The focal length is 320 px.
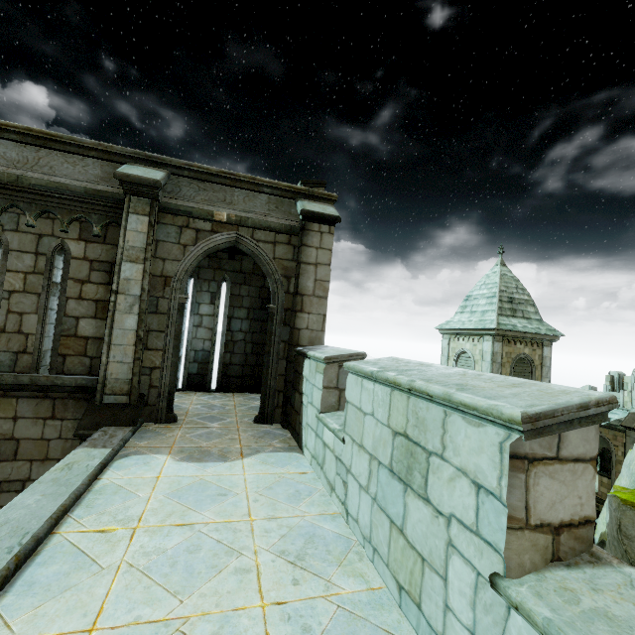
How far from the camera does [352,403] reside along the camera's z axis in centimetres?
354

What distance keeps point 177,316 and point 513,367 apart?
21490mm

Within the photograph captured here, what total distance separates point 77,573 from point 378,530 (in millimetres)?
2371

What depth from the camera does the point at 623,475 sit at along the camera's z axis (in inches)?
436

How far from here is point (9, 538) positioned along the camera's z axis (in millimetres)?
2594

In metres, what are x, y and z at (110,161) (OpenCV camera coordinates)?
(-4.03, -3.05, 6.19)

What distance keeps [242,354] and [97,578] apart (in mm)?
7548

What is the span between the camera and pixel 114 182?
623cm

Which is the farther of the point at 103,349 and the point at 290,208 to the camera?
the point at 290,208

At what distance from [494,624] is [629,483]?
43.3ft

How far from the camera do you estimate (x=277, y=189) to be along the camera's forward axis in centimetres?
703

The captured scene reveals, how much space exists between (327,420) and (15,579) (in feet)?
10.2

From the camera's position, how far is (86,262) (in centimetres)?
612

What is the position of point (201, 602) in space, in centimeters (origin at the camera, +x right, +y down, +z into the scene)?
(-82, 202, 225)

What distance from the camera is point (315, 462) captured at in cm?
461

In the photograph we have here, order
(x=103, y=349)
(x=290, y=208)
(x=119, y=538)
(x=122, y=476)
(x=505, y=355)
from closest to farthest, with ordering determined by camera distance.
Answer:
(x=119, y=538) < (x=122, y=476) < (x=103, y=349) < (x=290, y=208) < (x=505, y=355)

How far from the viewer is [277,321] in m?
6.86

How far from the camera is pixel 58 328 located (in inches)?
234

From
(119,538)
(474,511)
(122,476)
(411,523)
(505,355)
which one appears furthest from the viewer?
(505,355)

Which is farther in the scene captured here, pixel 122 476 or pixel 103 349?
pixel 103 349

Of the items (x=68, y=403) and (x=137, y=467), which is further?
(x=68, y=403)

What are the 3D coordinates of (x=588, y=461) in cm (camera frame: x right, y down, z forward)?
(148, 79, 173)

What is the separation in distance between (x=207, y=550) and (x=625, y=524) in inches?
461
